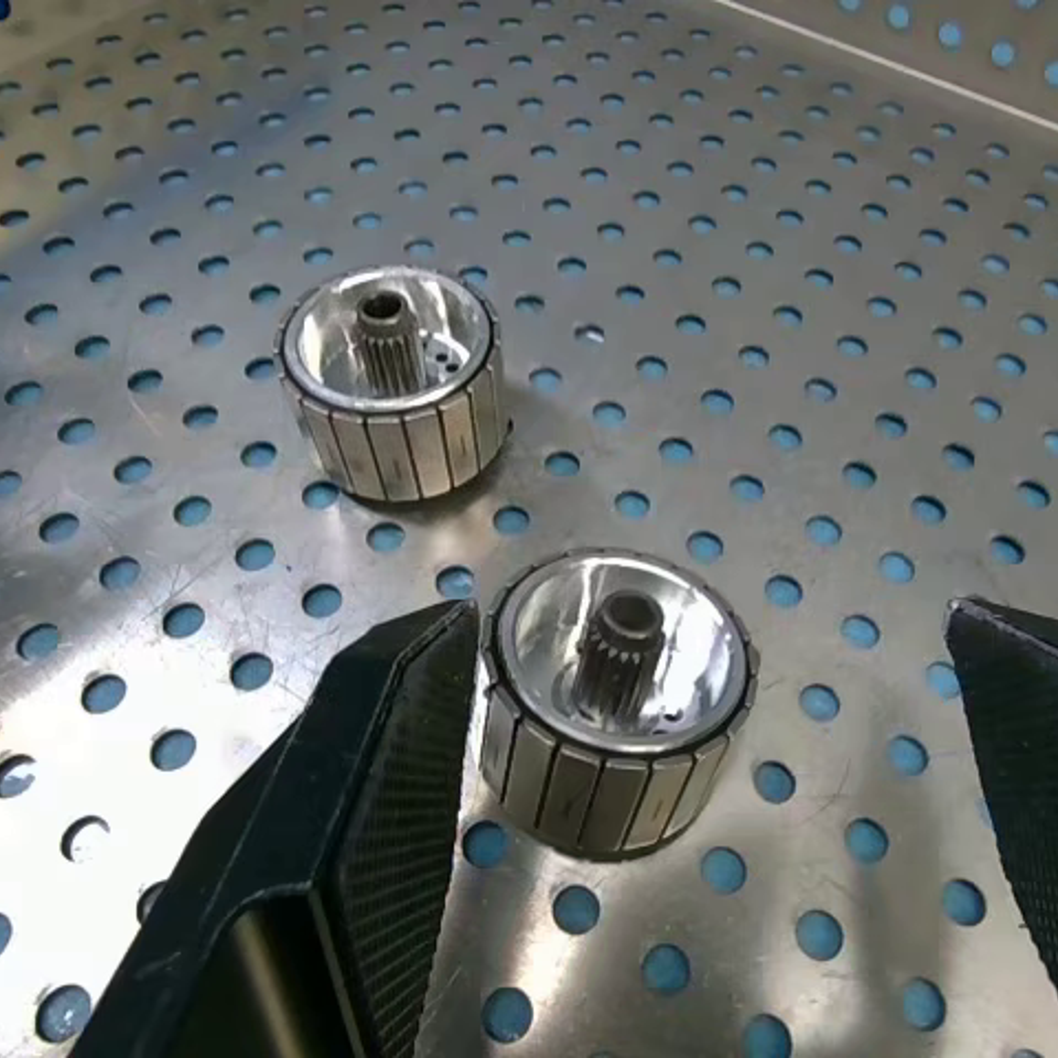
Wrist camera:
Q: Give me the width of the metal roller at (389,351), please. (in mm) A rough figure will do.
A: About 34 millimeters across.
